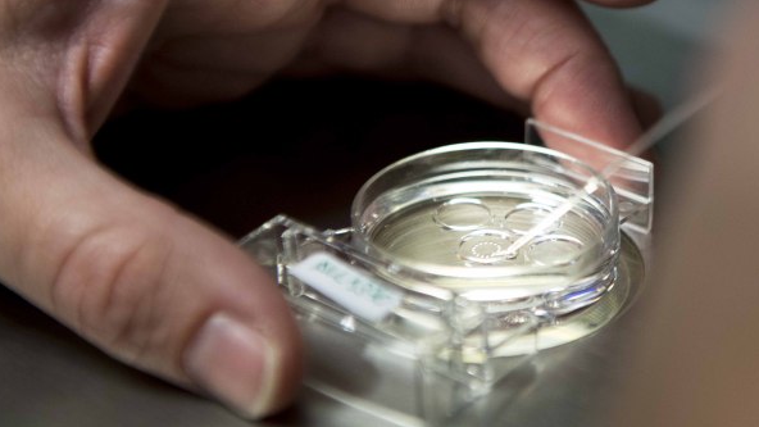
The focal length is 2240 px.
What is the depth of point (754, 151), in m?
0.251
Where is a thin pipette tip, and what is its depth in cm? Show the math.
Pixel: (631, 150)
Endpoints: (503, 255), (716, 87)
Size in pixels = √((716 − 503)² + (255 − 87)²) = 271 px
Physical size ≈ 4.7 cm
Depth = focal length × physical size / size in pixels = 2240 × 4.7 / 271 = 38.8 cm
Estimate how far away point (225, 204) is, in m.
0.366
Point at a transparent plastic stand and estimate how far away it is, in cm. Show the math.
Pixel: (460, 294)
Endpoints: (307, 345), (650, 168)
Size in pixels = √((650 − 307)² + (345 − 168)²) = 386 px
Physical size ≈ 5.8 cm
Depth = focal length × physical size / size in pixels = 2240 × 5.8 / 386 = 33.7 cm
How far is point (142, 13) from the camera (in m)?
0.353
